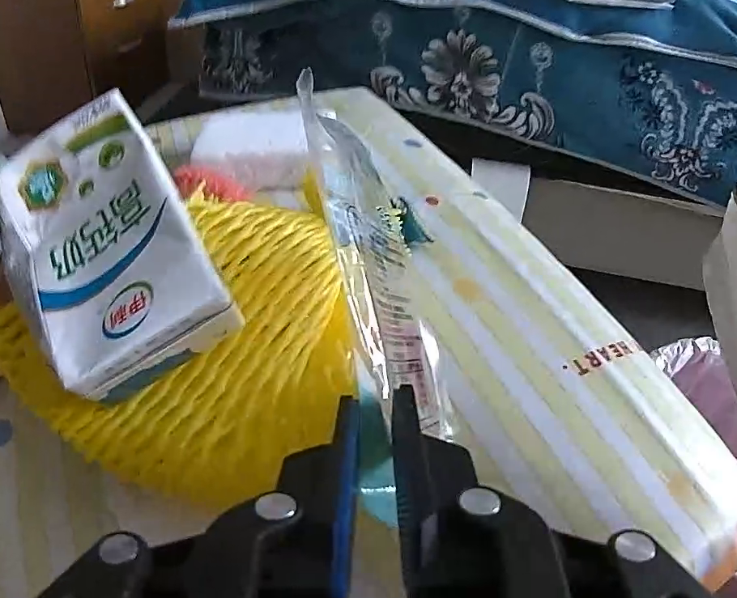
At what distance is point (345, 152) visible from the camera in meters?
0.15

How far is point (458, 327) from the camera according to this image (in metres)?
0.25

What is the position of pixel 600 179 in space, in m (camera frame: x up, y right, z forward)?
(0.161, 0.313, 0.609)

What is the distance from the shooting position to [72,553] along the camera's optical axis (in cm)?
15.5

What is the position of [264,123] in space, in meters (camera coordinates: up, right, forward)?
(0.127, -0.076, 0.342)

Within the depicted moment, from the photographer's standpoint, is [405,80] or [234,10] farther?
[405,80]

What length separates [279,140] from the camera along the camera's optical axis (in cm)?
32.5

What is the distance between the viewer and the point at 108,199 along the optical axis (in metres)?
0.17

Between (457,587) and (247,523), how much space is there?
34mm

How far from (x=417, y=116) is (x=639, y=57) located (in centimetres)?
28.2

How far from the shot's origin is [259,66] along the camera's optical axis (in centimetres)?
56.5

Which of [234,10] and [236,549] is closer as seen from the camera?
[236,549]

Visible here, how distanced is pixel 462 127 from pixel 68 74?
1166mm

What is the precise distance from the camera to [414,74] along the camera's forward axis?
0.54m

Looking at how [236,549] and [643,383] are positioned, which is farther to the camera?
[643,383]

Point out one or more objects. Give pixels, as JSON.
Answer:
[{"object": "yellow foam net", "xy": [245, 360]}, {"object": "clear snack bag", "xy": [367, 247]}]

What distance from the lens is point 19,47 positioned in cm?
104.8

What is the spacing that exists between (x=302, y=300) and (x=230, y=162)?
0.524ft
